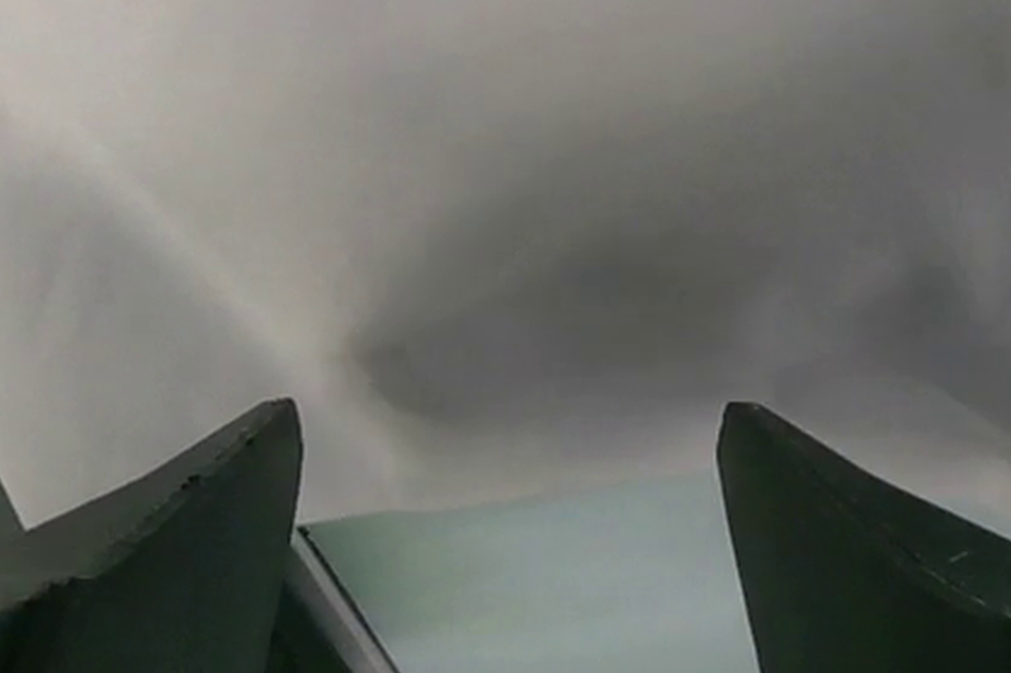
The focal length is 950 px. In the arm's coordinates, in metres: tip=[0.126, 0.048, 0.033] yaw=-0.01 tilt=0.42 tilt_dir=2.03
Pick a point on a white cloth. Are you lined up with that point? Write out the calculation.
White cloth: at (579, 42)
Going straight down, the gripper lands at: (537, 332)
Offset right in the image ≈ 0.006 m
Offset up in the image ≈ 0.053 m
Image right, in the arm's axes = (cos(yaw), sin(yaw)) = (cos(-0.01), sin(-0.01)) = (1.000, -0.010)
Image up, in the arm's axes = (-sin(yaw), cos(yaw)) = (0.010, 1.000)
Move = offset right × image right + offset up × image up = 0.006 × (1.000, -0.010) + 0.053 × (0.010, 1.000) = (0.007, 0.053) m
Goal = tip + move = (0.126, 0.048) + (0.007, 0.053) = (0.133, 0.101) m
Distance to move = √(0.007² + 0.053²) = 0.053 m
Lined up (within 0.02 m)? 0.053 ≥ 0.02, so no
